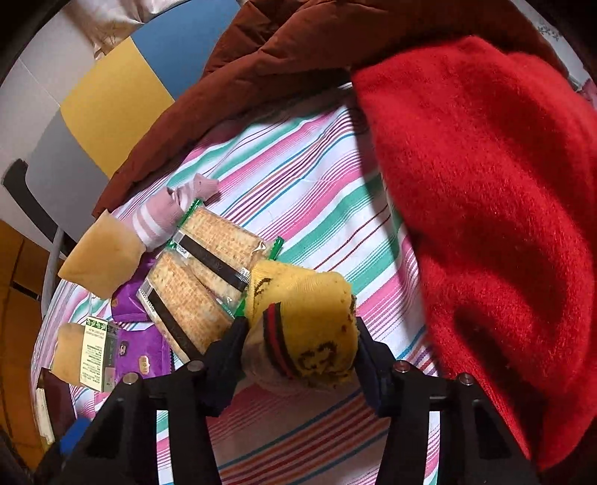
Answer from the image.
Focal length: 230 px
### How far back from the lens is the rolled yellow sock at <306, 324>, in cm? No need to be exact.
~9 centimetres.

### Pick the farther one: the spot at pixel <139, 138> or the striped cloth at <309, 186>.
The spot at pixel <139, 138>.

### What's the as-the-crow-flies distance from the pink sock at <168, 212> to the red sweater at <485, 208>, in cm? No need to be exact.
~23 centimetres.

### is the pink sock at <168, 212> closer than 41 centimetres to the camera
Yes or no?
Yes.

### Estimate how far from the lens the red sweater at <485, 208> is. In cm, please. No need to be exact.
~7 centimetres.

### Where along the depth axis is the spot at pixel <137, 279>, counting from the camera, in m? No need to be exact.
~0.17 metres.

